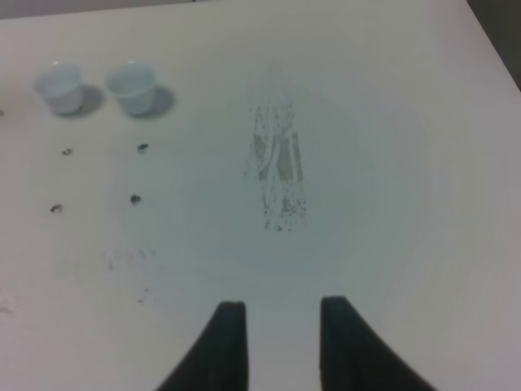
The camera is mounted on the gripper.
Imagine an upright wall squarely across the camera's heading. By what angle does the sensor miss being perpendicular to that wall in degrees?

40

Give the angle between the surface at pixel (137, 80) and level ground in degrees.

47

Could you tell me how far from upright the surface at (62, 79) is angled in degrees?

42

